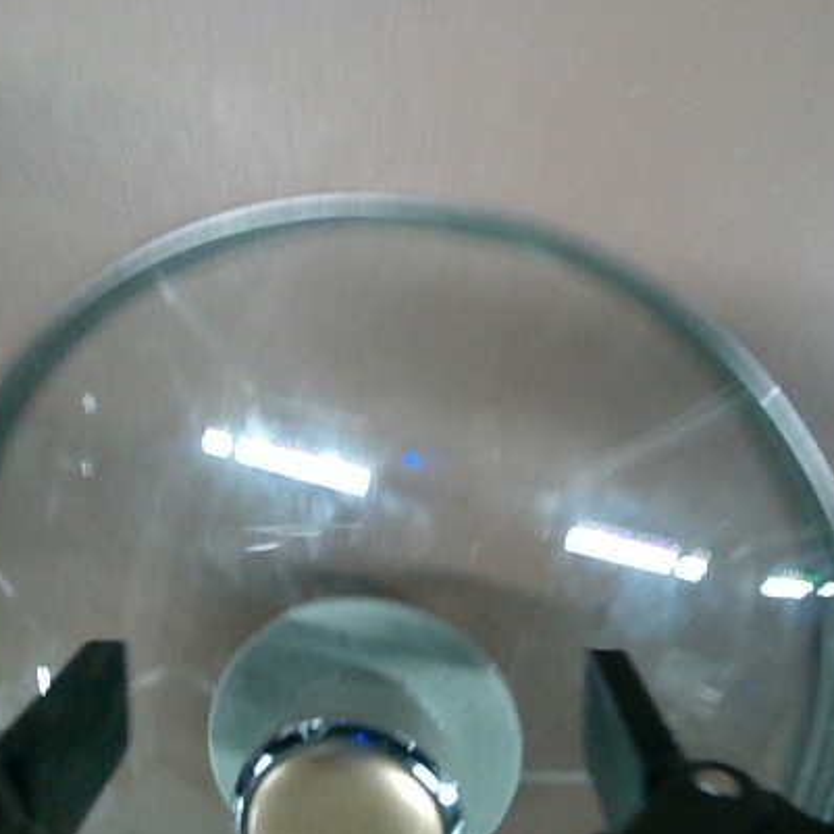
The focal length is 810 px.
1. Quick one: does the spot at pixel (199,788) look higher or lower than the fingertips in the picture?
lower
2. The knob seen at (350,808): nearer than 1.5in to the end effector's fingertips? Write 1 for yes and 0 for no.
1
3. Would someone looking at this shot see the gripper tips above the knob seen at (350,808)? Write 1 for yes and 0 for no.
1
